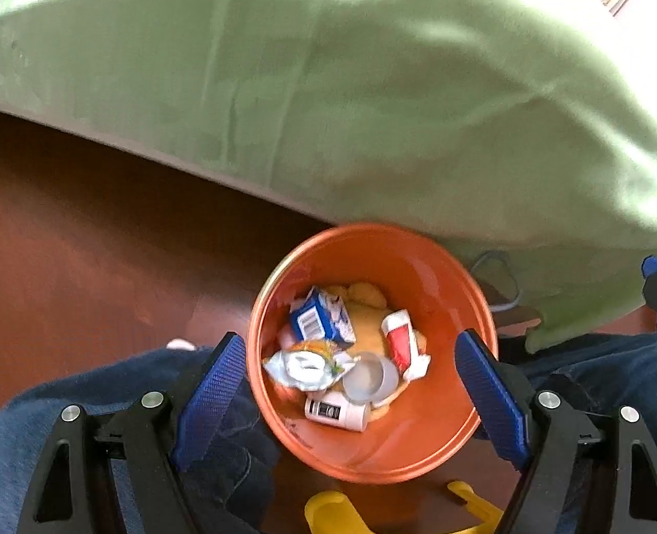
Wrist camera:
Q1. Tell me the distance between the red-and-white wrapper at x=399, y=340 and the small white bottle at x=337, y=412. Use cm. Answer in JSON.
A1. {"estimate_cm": 11.8}

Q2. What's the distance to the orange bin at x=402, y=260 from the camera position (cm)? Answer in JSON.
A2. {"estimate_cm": 34.0}

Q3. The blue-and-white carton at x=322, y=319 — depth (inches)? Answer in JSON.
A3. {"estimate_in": 14.6}

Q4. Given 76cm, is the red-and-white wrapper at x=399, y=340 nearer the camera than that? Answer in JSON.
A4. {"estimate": true}

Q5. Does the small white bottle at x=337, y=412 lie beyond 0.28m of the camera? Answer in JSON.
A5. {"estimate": true}

